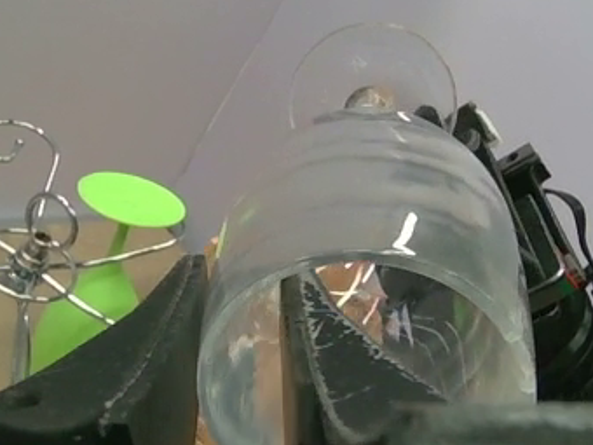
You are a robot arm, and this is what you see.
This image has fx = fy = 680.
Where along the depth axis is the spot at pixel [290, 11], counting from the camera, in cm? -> Around 103.0 centimetres.
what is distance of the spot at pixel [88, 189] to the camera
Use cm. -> Close to 45.0 centimetres.
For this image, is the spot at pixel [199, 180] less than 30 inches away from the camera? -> No.
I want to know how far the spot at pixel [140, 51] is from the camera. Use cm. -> Its depth is about 90.2 centimetres.
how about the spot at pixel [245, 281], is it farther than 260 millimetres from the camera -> No.
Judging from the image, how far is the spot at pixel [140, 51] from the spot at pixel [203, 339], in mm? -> About 832 millimetres.
